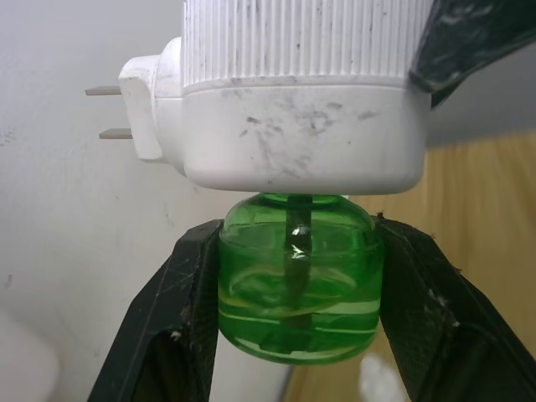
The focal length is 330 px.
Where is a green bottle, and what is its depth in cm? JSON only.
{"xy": [302, 255], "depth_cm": 7.2}
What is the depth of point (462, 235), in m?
0.332
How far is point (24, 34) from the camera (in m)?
0.147
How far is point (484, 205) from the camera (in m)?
0.355
